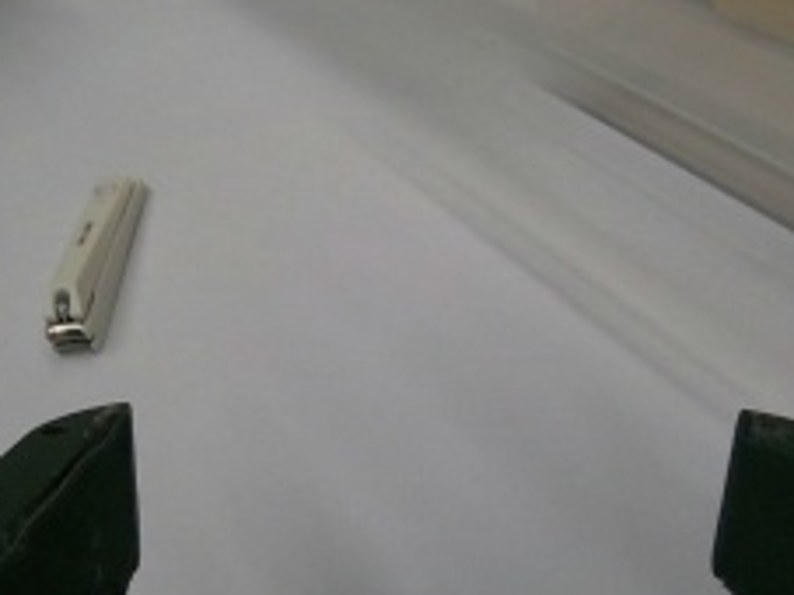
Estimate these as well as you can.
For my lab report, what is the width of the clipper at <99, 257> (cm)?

1.7 centimeters

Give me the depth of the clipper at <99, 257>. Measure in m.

0.219 meters

